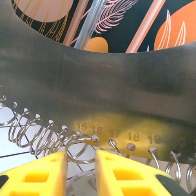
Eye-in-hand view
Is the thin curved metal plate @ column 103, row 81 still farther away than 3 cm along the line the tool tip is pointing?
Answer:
No.
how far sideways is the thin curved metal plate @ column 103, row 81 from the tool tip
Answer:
Right 0.4 in.
